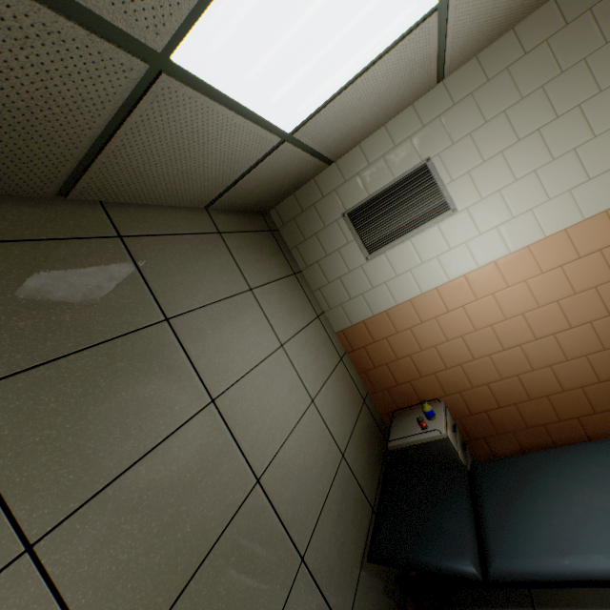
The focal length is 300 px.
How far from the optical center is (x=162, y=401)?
1378 mm

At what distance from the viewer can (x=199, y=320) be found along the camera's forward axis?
176 cm

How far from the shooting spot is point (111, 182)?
1.48m

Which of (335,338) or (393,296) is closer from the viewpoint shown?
(393,296)

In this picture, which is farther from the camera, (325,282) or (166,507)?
(325,282)

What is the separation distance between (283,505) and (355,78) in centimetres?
243

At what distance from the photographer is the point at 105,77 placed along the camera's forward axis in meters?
0.99

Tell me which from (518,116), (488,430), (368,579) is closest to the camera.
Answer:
(368,579)

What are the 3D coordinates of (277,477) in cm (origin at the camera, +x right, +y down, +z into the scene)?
(-15, 98, 173)

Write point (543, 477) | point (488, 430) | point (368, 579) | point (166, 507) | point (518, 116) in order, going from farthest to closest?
point (488, 430) → point (518, 116) → point (368, 579) → point (543, 477) → point (166, 507)

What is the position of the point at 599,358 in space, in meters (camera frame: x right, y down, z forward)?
(2.34, 0.43, 2.42)

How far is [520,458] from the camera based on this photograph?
2012 millimetres

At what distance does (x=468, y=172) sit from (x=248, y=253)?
6.21 feet

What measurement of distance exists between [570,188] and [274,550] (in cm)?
304

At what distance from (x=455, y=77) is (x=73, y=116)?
2581mm

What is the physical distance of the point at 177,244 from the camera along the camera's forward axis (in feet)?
6.20

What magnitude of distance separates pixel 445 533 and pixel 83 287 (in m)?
2.29

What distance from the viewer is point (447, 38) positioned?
1.82 m

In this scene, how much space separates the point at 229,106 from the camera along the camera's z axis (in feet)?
4.68

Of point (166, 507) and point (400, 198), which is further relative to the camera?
point (400, 198)

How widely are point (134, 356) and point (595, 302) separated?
3.16 metres

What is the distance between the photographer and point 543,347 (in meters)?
2.55

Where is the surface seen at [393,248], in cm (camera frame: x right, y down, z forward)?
(81, -52, 281)
